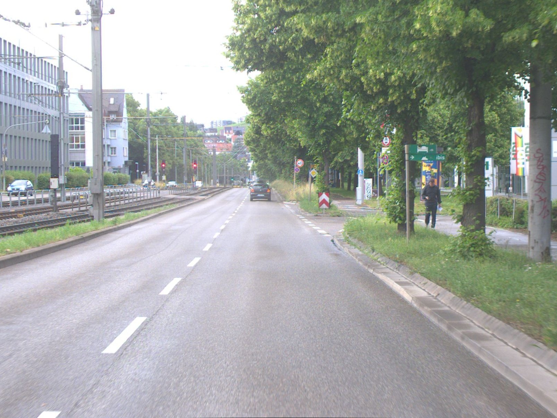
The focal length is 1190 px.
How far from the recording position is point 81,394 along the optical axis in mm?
8760

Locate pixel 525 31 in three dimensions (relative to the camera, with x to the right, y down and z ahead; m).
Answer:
(3.73, -2.65, 17.95)

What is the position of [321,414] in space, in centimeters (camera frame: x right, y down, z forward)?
(29, 138, 808)

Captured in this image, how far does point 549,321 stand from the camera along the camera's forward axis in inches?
452

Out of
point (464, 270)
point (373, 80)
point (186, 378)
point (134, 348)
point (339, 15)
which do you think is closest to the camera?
point (186, 378)

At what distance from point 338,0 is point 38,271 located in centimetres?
700

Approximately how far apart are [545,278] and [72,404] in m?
9.78

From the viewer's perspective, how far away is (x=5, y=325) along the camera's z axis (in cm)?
1297

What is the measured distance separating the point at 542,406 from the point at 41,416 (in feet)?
11.6

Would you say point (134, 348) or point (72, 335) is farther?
point (72, 335)

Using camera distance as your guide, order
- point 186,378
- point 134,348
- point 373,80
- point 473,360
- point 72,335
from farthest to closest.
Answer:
point 373,80
point 72,335
point 134,348
point 473,360
point 186,378

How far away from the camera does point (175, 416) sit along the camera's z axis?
8.10 meters

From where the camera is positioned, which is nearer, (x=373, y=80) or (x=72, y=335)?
(x=72, y=335)

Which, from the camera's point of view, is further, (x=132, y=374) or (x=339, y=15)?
(x=339, y=15)

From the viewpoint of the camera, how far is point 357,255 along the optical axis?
2719cm

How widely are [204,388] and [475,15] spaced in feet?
33.8

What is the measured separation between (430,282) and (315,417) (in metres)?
9.83

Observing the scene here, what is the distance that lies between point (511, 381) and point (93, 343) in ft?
13.9

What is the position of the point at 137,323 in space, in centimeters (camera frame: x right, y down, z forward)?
(-158, 127, 1337)

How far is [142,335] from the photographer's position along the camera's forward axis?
12.3 metres

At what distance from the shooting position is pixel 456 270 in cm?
1750

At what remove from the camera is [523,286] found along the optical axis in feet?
51.6

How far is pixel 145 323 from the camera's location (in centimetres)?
1343
